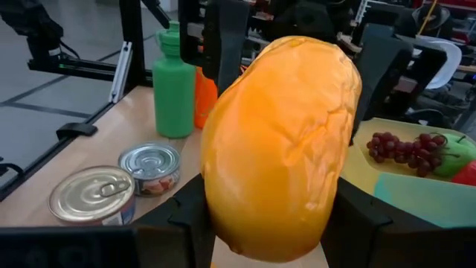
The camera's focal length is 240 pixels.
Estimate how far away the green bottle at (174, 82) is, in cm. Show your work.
Actual size ≈ 19.6 cm
Edges: (174, 21), (174, 138)
Size in pixels = 138 - 21 = 117 px
Depth = focal length * actual size / size in pixels = 240 * 19.6 / 117 = 40.2 cm
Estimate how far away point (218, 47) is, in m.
0.17
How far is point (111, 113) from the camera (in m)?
0.49
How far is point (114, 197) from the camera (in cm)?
27.0
